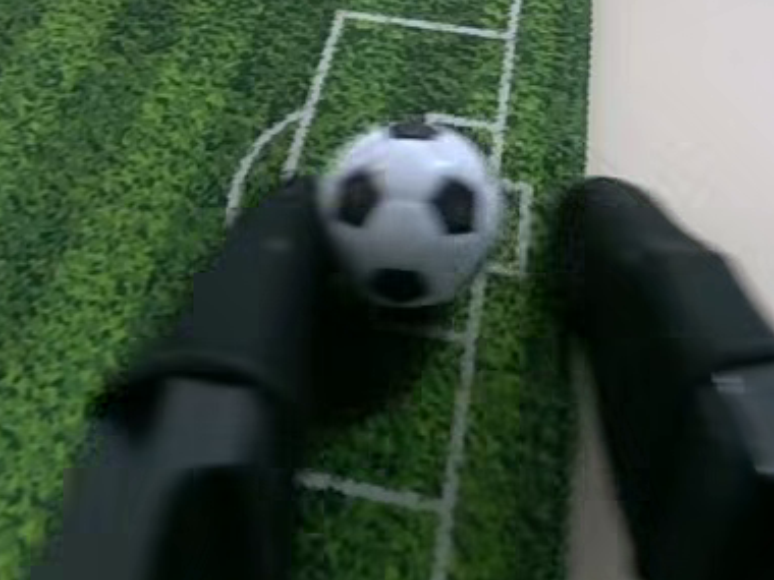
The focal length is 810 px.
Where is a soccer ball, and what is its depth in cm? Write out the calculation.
Position in the image: (410, 196)
Edges: (370, 131), (457, 292)
Size in the image = sqrt((457 - 370)^2 + (292 - 131)^2) = 183 px
Actual size ≈ 2.0 cm
Depth = focal length * actual size / size in the image = 810 * 2.0 / 183 = 8.9 cm
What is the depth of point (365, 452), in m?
0.083
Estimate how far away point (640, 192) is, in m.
0.090
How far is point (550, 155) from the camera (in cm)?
11.6
